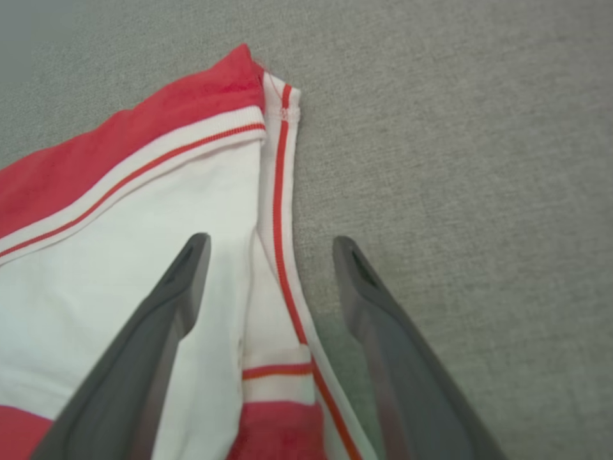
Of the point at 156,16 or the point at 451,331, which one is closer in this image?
the point at 451,331

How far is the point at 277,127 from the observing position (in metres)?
0.135

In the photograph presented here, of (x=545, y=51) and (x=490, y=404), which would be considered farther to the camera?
(x=545, y=51)

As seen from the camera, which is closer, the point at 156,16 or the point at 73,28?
the point at 156,16

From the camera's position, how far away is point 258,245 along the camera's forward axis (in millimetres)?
120

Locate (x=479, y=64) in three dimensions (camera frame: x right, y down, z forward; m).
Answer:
(0.072, -0.070, 0.135)

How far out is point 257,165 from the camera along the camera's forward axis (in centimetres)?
12.6

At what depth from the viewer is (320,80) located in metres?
0.146

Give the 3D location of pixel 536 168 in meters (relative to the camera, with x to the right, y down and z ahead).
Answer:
(0.083, -0.022, 0.119)

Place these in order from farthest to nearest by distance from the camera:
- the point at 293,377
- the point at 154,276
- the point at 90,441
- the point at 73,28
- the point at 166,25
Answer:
the point at 73,28
the point at 166,25
the point at 154,276
the point at 293,377
the point at 90,441

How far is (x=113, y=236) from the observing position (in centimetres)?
13.2

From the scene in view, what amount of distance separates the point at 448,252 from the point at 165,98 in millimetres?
137

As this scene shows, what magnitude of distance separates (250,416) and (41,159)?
0.543ft

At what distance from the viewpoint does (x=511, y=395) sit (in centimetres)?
10.2

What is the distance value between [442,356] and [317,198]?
0.071 m

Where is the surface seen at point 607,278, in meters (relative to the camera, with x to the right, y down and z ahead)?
(0.097, 0.016, 0.106)

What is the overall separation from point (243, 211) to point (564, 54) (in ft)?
0.476

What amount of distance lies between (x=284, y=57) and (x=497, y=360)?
0.156 metres

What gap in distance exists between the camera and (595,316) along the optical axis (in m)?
0.104

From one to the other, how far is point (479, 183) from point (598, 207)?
1.50 inches

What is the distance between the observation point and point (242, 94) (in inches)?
5.12

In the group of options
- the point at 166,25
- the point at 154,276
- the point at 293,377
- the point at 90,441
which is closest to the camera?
the point at 90,441

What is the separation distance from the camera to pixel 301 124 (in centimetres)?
14.0
